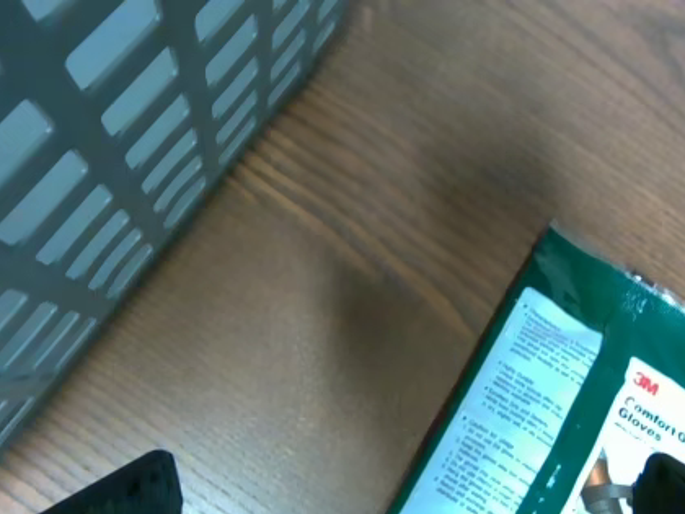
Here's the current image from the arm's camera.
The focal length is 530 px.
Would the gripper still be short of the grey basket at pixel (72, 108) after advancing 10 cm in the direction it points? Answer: no
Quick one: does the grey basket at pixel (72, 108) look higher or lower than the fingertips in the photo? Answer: higher
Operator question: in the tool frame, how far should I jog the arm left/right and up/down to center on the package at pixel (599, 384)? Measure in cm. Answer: right 10.3 / down 9.3
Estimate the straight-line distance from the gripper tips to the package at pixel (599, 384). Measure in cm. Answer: 21.2
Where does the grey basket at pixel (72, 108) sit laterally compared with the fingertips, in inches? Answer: left 2.9
